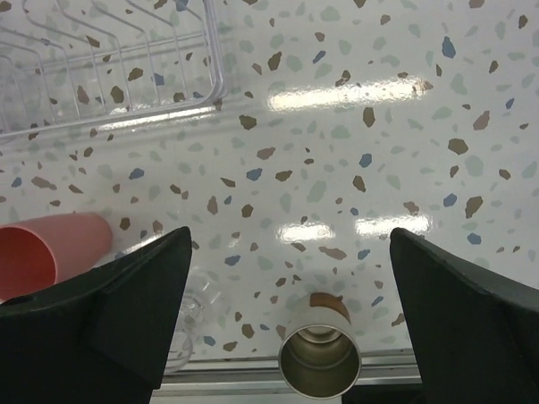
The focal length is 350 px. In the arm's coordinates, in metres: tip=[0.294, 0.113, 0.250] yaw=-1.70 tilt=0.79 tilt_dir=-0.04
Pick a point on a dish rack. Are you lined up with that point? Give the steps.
Dish rack: pixel (100, 48)
Where the gripper would land if lowered vertically: (311, 191)
Gap right in the image ≈ -0.229 m
Gap up in the image ≈ 0.155 m
Image right, in the arm's axes = (cos(yaw), sin(yaw)) = (cos(-1.70), sin(-1.70)) = (-0.129, -0.992)
Image up, in the arm's axes = (-sin(yaw), cos(yaw)) = (0.992, -0.129)
Move = gap right × image right + gap up × image up = -0.229 × (-0.129, -0.992) + 0.155 × (0.992, -0.129) = (0.183, 0.207) m
Goal = tip + move = (0.294, 0.113) + (0.183, 0.207) = (0.477, 0.320) m
Length of the move = √(0.183² + 0.207²) = 0.276 m
Lined up (within 0.02 m)? 0.276 ≥ 0.02, so no
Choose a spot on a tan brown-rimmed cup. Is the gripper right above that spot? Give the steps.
Tan brown-rimmed cup: pixel (318, 355)
Where the gripper would land if lowered vertically: (311, 191)
Gap right in the image ≈ 0.009 m
Gap up in the image ≈ -0.180 m
Image right, in the arm's axes = (cos(yaw), sin(yaw)) = (cos(-1.70), sin(-1.70)) = (-0.129, -0.992)
Image up, in the arm's axes = (-sin(yaw), cos(yaw)) = (0.992, -0.129)
Move = gap right × image right + gap up × image up = 0.009 × (-0.129, -0.992) + (-0.180) × (0.992, -0.129) = (-0.180, 0.014) m
Goal = tip + move = (0.294, 0.113) + (-0.180, 0.014) = (0.114, 0.127) m
Length of the move = √((-0.180)² + 0.014²) = 0.181 m
Lined up (within 0.02 m)? 0.181 ≥ 0.02, so no
